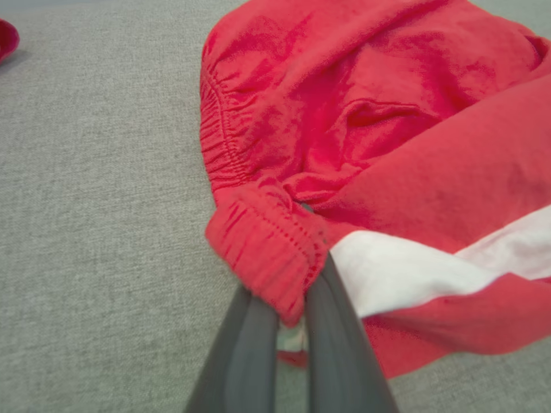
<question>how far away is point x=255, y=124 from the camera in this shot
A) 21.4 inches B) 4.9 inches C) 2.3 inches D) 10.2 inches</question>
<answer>B</answer>
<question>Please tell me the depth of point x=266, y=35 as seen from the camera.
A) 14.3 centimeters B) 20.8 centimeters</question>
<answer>A</answer>
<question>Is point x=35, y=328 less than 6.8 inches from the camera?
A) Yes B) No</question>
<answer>A</answer>
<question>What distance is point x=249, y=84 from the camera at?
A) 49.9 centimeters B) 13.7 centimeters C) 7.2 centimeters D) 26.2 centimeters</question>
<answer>B</answer>
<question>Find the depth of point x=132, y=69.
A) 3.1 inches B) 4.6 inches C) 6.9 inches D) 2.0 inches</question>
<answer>C</answer>
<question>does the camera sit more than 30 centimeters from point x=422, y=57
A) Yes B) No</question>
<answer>B</answer>
